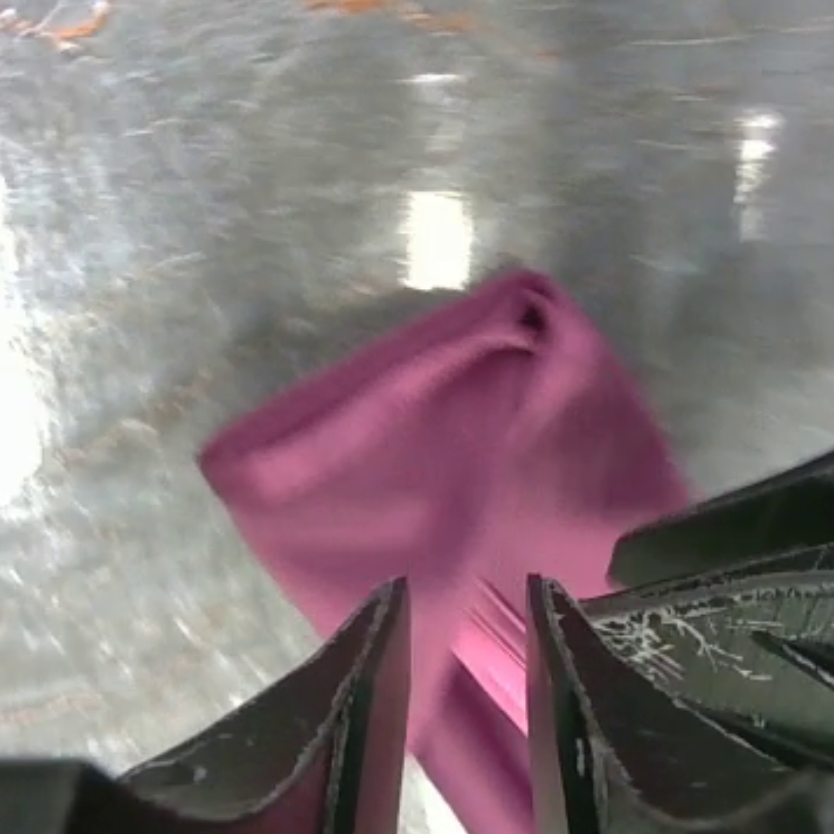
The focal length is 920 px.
gap fingertips the cloth @ x=480, y=449 (inches): 2.1
